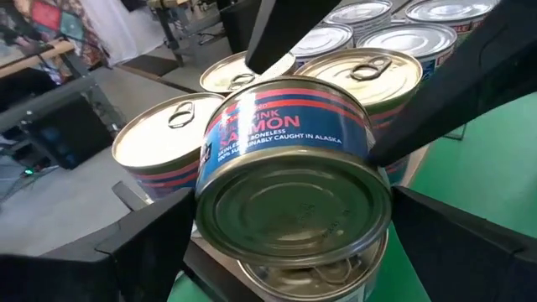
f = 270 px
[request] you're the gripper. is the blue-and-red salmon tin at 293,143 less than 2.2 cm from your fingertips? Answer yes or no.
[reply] No.
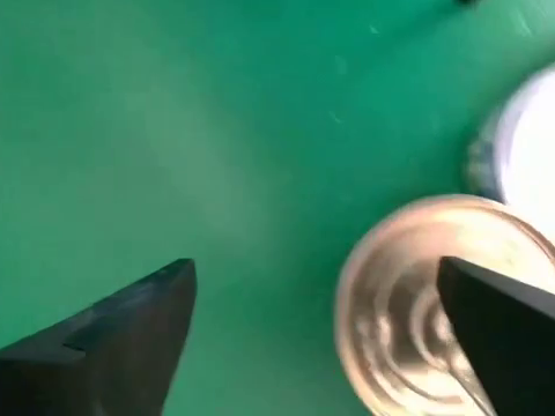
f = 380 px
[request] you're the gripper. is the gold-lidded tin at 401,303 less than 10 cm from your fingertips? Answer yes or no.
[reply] Yes.
